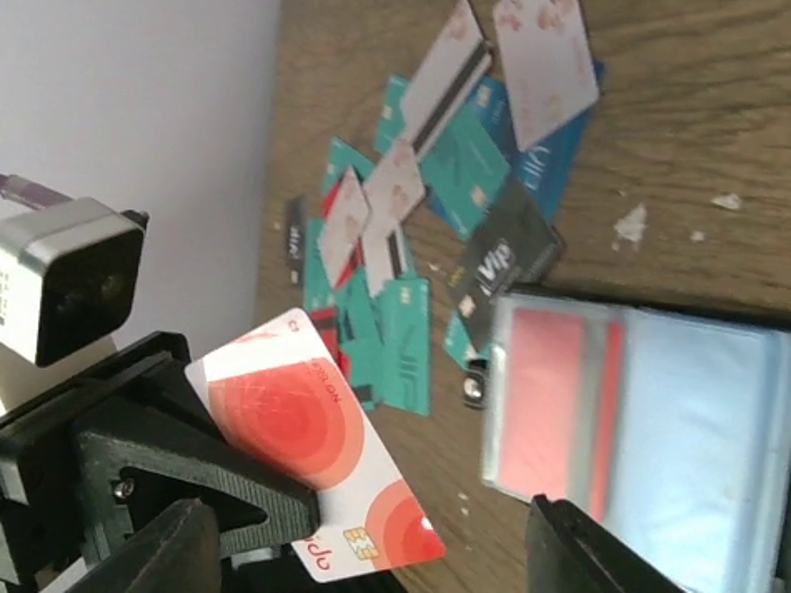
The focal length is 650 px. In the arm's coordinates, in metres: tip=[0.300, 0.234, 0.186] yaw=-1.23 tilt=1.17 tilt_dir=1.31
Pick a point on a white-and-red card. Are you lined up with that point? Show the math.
White-and-red card: at (273, 390)
Where the gripper would land if it went straight down: right of the image
Offset right in the image ≈ -0.101 m
Offset up in the image ≈ 0.020 m
Image right, in the arm's axes = (cos(yaw), sin(yaw)) = (cos(-1.23), sin(-1.23)) = (0.334, -0.942)
Image up, in the arm's axes = (-sin(yaw), cos(yaw)) = (0.942, 0.334)
Move = offset right × image right + offset up × image up = -0.101 × (0.334, -0.942) + 0.020 × (0.942, 0.334) = (-0.015, 0.102) m
Goal = tip + move = (0.300, 0.234) + (-0.015, 0.102) = (0.285, 0.336) m
Distance to move = √((-0.015)² + 0.102²) = 0.103 m
Lined up (within 0.02 m)? 0.103 ≥ 0.02, so no
